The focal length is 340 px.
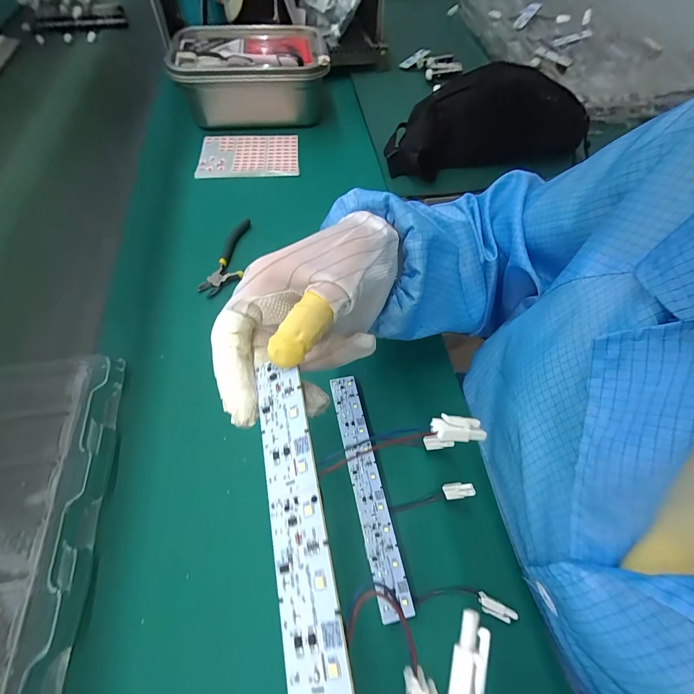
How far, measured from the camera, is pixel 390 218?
235 mm

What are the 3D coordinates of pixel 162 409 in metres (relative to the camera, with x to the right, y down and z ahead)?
(-0.268, 0.090, 0.493)

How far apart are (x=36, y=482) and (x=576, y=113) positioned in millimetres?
738

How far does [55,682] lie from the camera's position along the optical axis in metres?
0.22

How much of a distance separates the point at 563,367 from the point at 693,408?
2.53 inches

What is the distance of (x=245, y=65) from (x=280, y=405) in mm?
568

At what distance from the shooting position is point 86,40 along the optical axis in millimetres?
748

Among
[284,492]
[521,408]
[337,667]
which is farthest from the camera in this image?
[521,408]

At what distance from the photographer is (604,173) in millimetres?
245

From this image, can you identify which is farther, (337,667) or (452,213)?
(452,213)

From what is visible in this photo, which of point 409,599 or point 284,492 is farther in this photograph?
point 409,599

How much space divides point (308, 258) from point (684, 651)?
0.24 m

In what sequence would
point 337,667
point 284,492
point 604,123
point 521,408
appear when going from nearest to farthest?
point 337,667, point 284,492, point 521,408, point 604,123

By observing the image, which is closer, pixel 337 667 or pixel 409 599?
pixel 337 667

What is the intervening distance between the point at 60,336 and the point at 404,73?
29.71 inches

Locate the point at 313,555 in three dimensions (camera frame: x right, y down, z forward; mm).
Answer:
(-12, 77, 125)

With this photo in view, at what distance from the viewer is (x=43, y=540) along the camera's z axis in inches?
10.05

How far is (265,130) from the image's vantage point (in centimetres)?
57.0

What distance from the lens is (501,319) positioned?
369 mm

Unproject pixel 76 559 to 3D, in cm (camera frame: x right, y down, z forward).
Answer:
(-19.8, 15.6, 24.8)

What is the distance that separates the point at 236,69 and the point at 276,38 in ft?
0.43

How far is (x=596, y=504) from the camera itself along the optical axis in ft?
0.54

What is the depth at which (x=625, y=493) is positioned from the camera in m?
0.16
